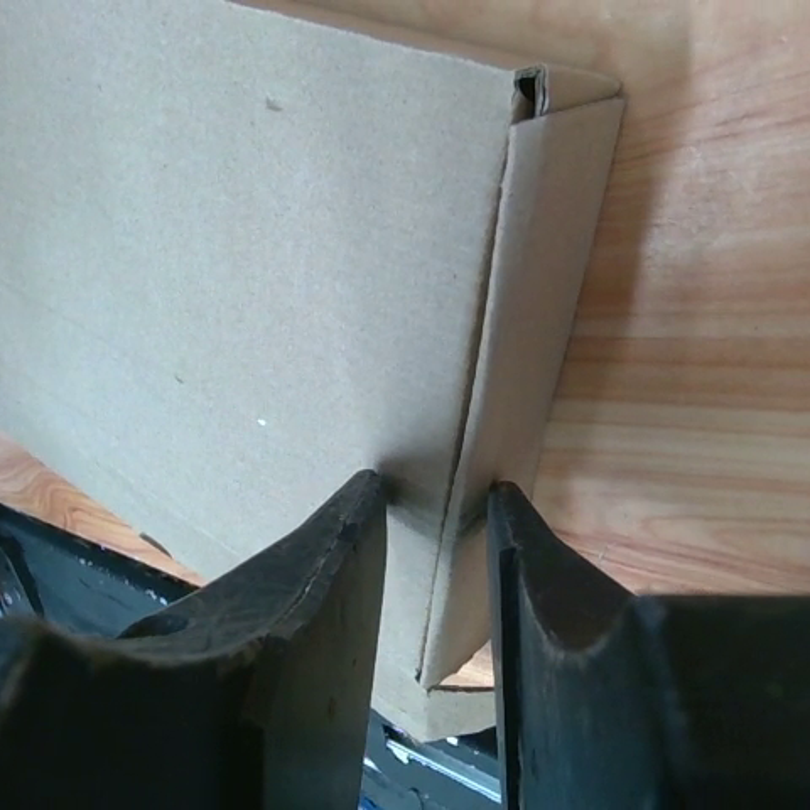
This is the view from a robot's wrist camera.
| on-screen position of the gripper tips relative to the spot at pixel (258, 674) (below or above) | Above |
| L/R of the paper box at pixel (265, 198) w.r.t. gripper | Left |
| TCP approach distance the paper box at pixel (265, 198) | 3 cm |
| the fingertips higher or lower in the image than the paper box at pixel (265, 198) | Lower |
